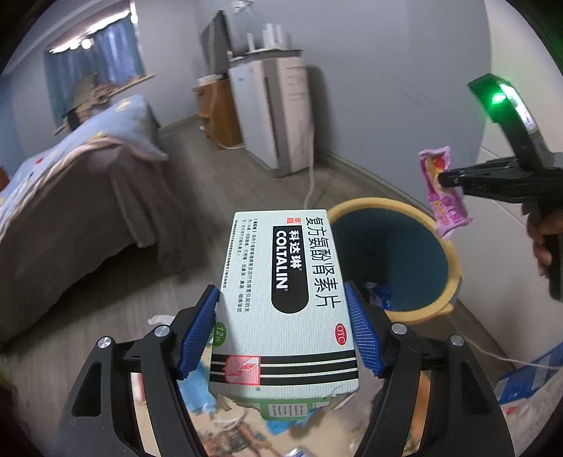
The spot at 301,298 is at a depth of 10.8 cm.
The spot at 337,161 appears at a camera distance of 97.6 cm.
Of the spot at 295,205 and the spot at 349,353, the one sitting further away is the spot at 295,205.
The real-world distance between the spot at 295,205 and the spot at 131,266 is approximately 72.6 cm.
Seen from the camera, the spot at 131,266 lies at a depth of 71.7 cm.
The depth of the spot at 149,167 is 61.1 cm.
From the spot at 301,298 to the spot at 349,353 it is 3.8 cm.
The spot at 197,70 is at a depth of 217.9 cm.
